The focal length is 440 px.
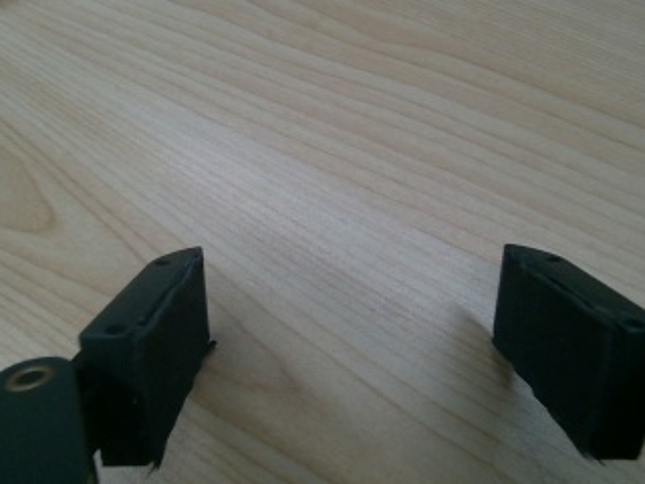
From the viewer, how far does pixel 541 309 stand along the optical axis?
0.252 ft

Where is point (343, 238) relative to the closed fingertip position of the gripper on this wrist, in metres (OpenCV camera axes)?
(-0.001, -0.007, 0.009)

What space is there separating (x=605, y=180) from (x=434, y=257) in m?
0.064

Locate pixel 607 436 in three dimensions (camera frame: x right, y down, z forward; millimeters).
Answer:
(43, 29, 66)

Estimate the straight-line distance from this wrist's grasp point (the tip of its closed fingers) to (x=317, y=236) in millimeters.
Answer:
14

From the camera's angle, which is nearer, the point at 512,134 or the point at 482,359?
the point at 482,359

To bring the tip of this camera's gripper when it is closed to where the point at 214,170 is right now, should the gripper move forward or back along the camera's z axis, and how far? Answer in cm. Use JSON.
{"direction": "forward", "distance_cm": 1.9}

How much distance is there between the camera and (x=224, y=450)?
0.307 ft

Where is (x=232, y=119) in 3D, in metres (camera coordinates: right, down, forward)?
(-0.029, -0.040, 0.142)

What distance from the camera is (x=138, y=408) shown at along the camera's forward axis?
6.2cm

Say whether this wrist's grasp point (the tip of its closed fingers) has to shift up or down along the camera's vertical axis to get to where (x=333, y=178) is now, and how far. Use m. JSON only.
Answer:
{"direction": "up", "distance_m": 0.025}

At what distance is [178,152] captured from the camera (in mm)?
134

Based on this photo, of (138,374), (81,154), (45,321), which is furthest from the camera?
(81,154)

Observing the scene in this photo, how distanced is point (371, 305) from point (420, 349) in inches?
0.62

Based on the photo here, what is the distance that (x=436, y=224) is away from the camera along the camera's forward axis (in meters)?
0.125

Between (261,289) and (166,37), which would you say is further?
(166,37)

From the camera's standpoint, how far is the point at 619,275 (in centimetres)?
11.9

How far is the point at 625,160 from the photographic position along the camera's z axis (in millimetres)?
140

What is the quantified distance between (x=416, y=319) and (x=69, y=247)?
93 mm

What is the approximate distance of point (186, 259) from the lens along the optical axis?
0.272ft

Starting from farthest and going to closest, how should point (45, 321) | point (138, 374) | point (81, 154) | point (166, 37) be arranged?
point (166, 37)
point (81, 154)
point (45, 321)
point (138, 374)

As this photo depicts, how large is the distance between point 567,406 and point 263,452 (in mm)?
60

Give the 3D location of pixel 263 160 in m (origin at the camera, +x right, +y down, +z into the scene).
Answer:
(-0.018, -0.025, 0.134)

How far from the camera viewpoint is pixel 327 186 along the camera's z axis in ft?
0.425

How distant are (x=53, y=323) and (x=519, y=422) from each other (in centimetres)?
11.2
